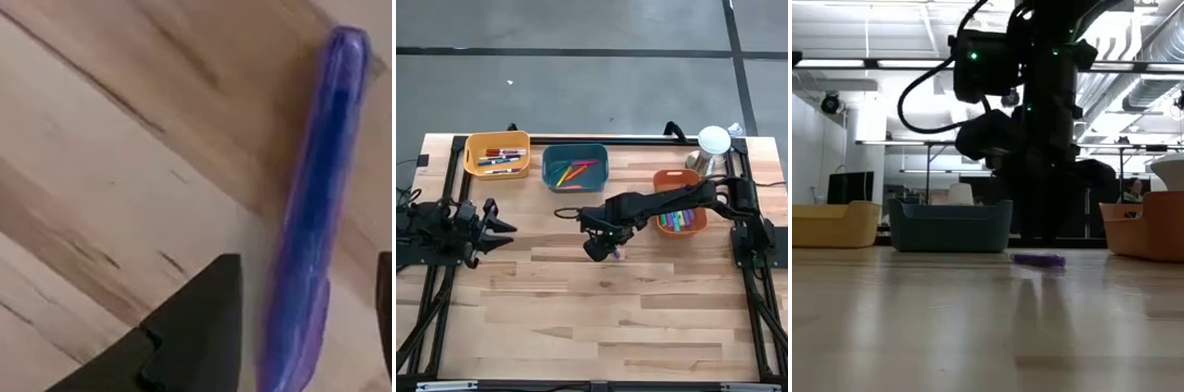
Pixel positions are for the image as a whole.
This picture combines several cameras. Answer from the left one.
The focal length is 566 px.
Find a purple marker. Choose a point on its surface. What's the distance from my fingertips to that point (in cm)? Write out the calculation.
Where the fingertips would meet: pixel (316, 275), depth ~ 10.9 cm
Purple marker: pixel (316, 213), depth ~ 12.4 cm
Ahead = object depth - fingertip depth = 12.4 - 10.9 = 1.5 cm
Right of the fingertips ~ 0.1 cm
Down from the fingertips ~ -1.1 cm
Total distance = sqrt(ahead**2 + right**2 + down**2) = sqrt(1.5**2 + 0.1**2 + (-1.1)**2) = 1.9 cm
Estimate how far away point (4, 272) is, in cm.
14.3
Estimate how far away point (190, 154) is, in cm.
12.9
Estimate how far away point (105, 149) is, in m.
0.130
